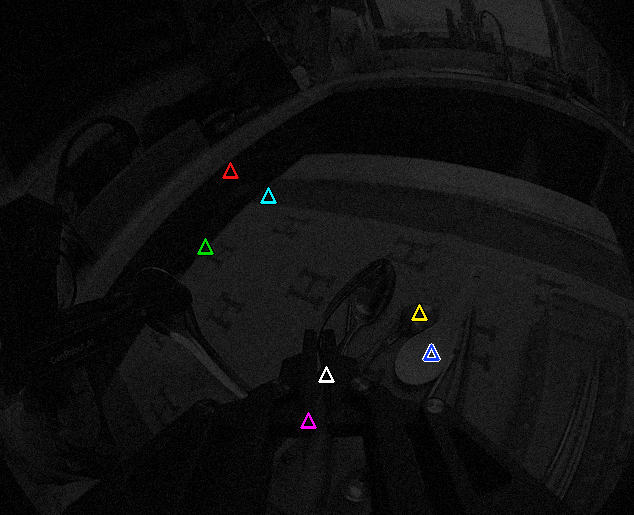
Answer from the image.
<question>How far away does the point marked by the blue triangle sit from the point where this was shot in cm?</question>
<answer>17.5 centimeters.</answer>
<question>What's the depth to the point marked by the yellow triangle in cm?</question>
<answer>20.3 centimeters.</answer>
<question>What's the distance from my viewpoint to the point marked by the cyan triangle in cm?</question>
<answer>42.3 centimeters.</answer>
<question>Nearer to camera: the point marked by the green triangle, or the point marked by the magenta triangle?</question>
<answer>The point marked by the magenta triangle.</answer>
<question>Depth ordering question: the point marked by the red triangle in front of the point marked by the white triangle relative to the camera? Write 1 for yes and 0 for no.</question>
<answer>0</answer>
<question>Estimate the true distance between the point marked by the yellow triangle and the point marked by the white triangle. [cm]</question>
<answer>14.6 centimeters.</answer>
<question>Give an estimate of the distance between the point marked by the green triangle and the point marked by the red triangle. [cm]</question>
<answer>18.7 centimeters.</answer>
